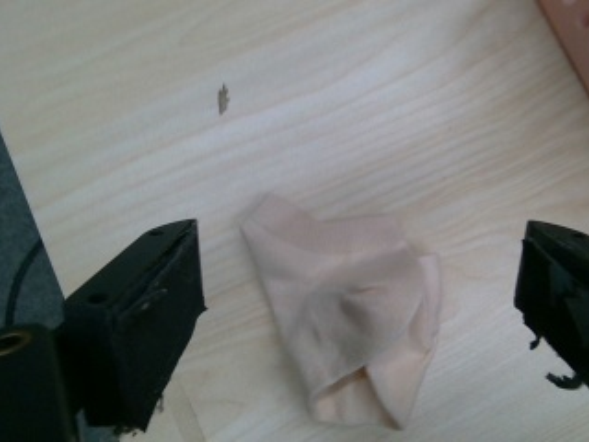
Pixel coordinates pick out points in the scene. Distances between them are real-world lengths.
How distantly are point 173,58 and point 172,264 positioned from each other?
17.0 cm

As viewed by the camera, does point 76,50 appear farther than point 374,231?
Yes

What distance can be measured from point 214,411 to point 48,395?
15.6 centimetres

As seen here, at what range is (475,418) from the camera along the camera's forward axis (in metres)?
0.187

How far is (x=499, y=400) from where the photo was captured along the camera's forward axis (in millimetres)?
188

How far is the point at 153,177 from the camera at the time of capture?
8.29 inches

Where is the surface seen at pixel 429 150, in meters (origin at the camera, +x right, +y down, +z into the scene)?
(0.071, -0.037, 0.205)

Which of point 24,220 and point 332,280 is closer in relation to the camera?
point 332,280

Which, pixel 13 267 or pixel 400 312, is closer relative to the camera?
pixel 400 312

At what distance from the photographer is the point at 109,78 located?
219mm

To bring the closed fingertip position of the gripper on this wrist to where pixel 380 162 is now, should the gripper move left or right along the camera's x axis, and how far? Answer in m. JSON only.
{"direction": "right", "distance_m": 0.026}

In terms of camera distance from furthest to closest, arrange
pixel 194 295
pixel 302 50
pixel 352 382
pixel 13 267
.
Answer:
1. pixel 13 267
2. pixel 302 50
3. pixel 352 382
4. pixel 194 295

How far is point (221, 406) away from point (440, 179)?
0.157 metres

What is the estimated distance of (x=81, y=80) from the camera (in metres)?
0.219

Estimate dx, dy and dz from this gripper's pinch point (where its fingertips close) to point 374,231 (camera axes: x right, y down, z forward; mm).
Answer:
(22, -2, 88)

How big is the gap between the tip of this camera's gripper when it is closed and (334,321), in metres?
0.094

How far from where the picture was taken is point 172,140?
212mm

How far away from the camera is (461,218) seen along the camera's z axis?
200 mm

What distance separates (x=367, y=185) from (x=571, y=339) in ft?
0.453

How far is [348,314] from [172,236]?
0.418 ft

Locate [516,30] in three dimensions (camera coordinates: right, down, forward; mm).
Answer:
(123, -106, 211)

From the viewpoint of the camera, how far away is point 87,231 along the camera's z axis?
8.22 inches

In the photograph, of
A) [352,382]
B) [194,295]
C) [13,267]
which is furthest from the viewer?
[13,267]

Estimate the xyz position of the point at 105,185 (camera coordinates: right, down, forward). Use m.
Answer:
(-0.096, -0.018, 0.211)

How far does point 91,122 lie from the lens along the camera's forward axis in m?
0.216

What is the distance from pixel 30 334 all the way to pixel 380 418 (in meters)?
0.168

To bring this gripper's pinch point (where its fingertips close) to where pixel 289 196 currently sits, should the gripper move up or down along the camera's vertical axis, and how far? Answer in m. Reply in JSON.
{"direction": "up", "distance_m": 0.020}
